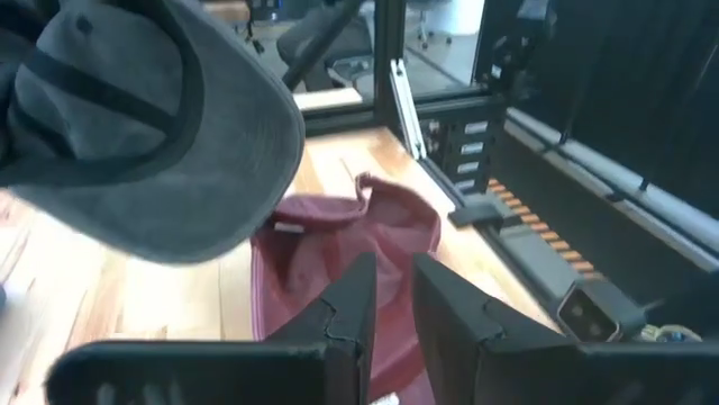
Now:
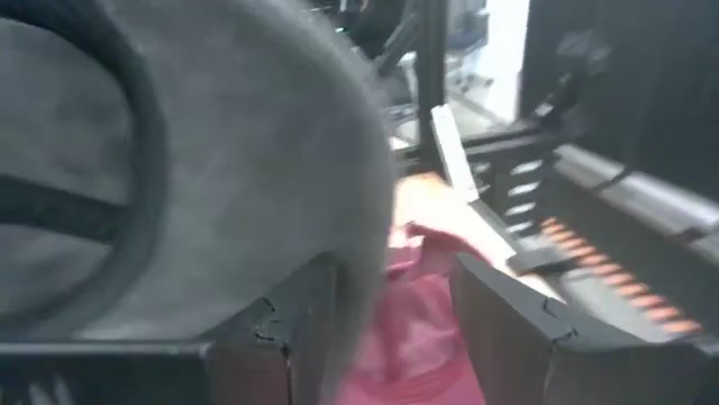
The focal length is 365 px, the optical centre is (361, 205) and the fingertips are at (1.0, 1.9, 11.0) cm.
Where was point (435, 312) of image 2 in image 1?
[382, 257]
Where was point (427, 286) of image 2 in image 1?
[376, 232]
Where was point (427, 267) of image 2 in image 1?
[376, 215]
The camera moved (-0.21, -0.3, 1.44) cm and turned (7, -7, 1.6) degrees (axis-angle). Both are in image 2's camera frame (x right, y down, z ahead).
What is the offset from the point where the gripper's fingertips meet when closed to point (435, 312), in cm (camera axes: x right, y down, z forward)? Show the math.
In image 1: (382, 257)
Lens distortion: small
With the camera's turn undone = (382, 257) rotated by (-7, 7, -1.6) degrees = (431, 303)
Shift in y = 303 - 312 = -9 px, too small to triangulate
Depth ≈ 31.4 cm
Right of the camera = (x - centre x) * depth / focal length = (435 - 361) * 31.4 / 365 = 6.4 cm
Down from the camera = (y - centre y) * depth / focal length = (312 - 205) * 31.4 / 365 = 9.2 cm
From the fingertips = (right, down, depth) - fingertips = (6.4, 9.2, 31.4) - (1.0, 1.9, 11.0) = (5.4, 7.3, 20.4) cm
If I closed now, would that point be between the fingertips? no
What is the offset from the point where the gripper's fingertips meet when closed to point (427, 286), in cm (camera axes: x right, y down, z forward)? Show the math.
In image 1: (376, 232)
Lens distortion: small
With the camera's turn undone = (376, 232) rotated by (-7, 7, -1.6) degrees = (423, 277)
Shift in y = 277 - 286 = -9 px, too small to triangulate
Depth ≈ 33.6 cm
Right of the camera = (x - centre x) * depth / focal length = (427 - 361) * 33.6 / 365 = 6.1 cm
Down from the camera = (y - centre y) * depth / focal length = (286 - 205) * 33.6 / 365 = 7.5 cm
From the fingertips = (right, down, depth) - fingertips = (6.1, 7.5, 33.6) - (1.0, 1.9, 11.0) = (5.1, 5.6, 22.6) cm
If I closed now, would that point be between the fingertips? no
